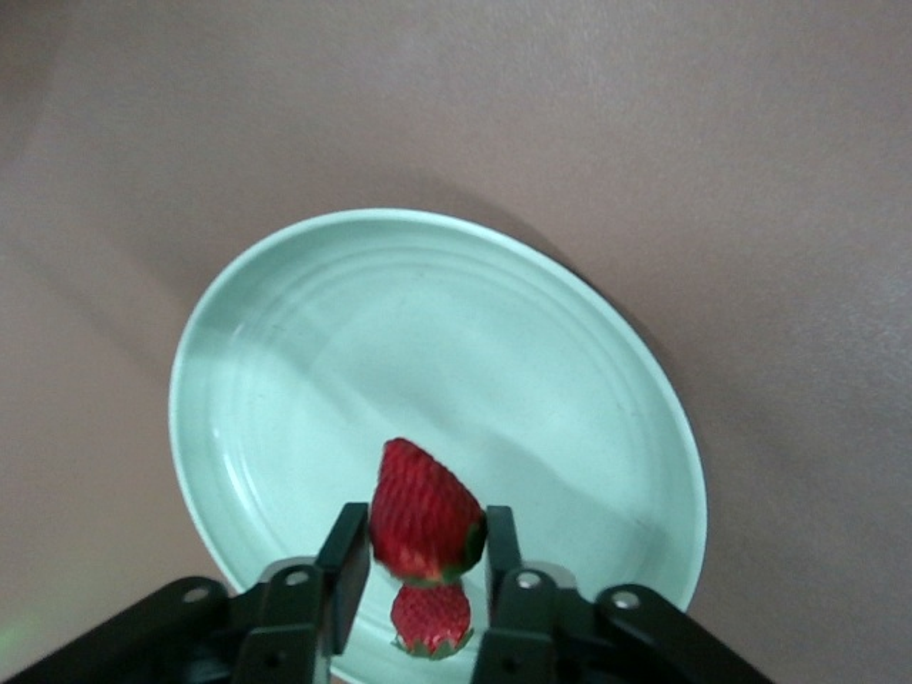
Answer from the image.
**Question:** Does the red strawberry at pixel [429, 530] or the mint-green plate sit farther from the camera?
**Answer:** the mint-green plate

**Question:** Tell me if the red strawberry at pixel [429, 530] is wider than 7 centimetres. Reply YES or NO.
**Answer:** NO

**Question:** If you measured straight from the mint-green plate at pixel [368, 327] to the red strawberry at pixel [429, 530] with a ruler, what would you get?
**Answer:** roughly 8.6 centimetres

